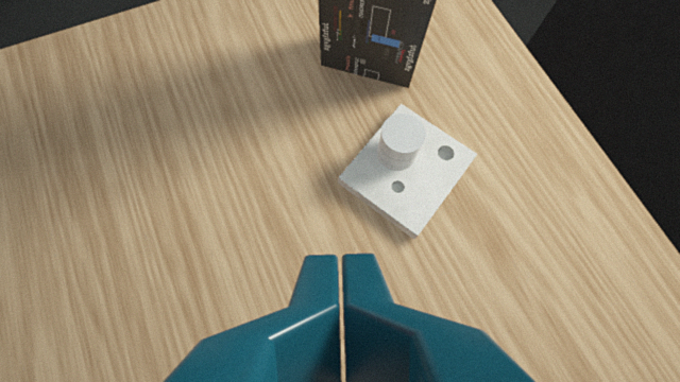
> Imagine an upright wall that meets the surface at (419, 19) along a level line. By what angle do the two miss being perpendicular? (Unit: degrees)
Approx. 90°
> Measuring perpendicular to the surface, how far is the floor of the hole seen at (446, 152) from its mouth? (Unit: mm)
Approx. 8 millimetres
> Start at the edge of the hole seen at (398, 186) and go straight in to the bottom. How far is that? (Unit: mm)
Approx. 6 millimetres
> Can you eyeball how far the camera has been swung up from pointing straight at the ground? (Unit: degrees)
Approx. 20°
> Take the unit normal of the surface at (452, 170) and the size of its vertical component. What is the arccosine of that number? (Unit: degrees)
Approx. 0°
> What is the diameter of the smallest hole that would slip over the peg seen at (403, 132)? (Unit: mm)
Approx. 32 millimetres
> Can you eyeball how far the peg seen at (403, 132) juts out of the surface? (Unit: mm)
Approx. 34 millimetres
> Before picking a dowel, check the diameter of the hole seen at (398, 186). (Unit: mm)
Approx. 11 millimetres
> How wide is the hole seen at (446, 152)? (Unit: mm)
Approx. 14 millimetres
